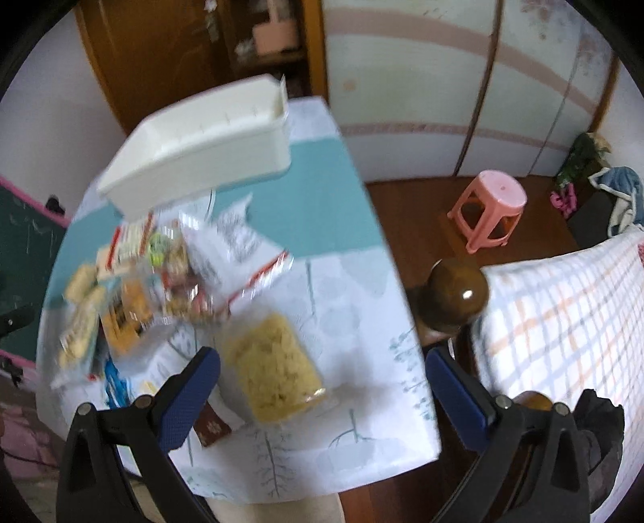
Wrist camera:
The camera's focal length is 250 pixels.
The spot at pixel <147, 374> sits 18.6 cm from the camera.
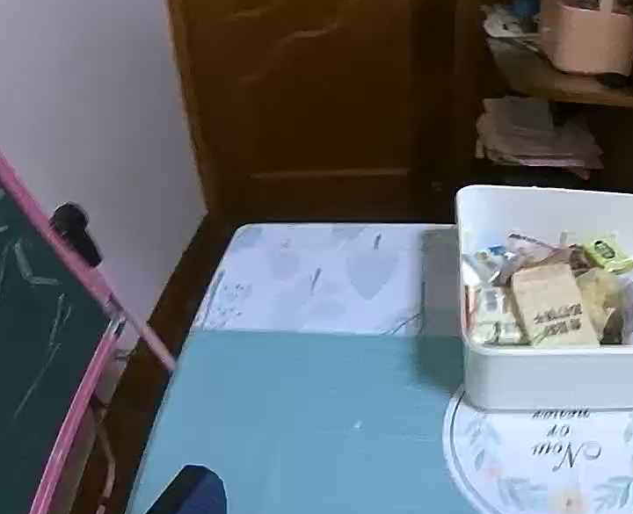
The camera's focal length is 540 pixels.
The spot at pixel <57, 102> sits 108.2 cm from the camera.
